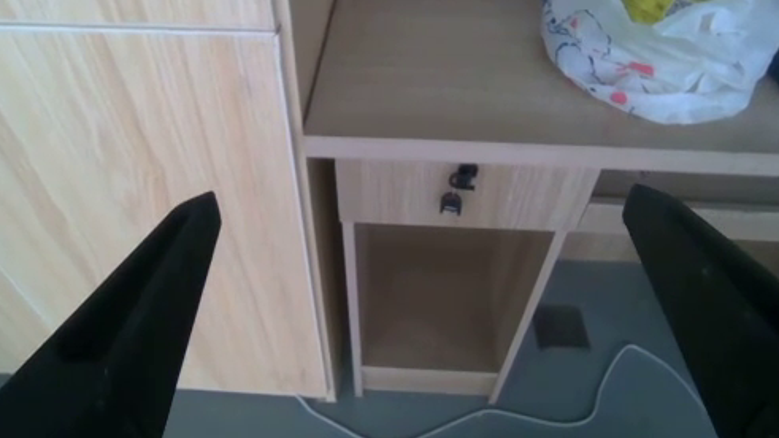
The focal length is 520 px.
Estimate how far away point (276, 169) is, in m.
0.547
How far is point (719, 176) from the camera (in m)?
0.569
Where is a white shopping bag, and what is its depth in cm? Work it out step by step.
Position in the image: (676, 69)
Endpoints: (542, 1), (768, 63)
Span in the image = sqrt((768 - 542)^2 + (63 - 1)^2) = 234 px
Physical span ≈ 23.7 cm
Depth = focal length * physical span / span in the image = 520 * 23.7 / 234 = 52.7 cm
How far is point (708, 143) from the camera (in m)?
0.522
